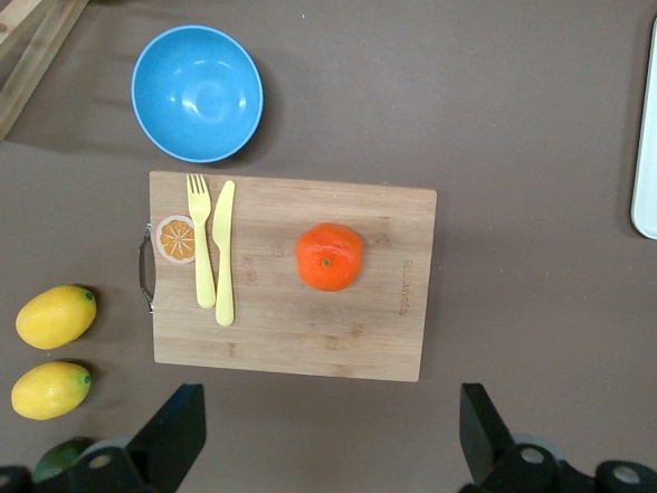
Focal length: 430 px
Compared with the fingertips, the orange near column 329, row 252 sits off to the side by 2.3 cm to the left.
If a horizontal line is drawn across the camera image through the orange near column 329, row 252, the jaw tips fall below it.
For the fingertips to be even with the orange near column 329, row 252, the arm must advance 28.2 cm.
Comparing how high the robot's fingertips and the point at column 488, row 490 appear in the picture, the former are higher.
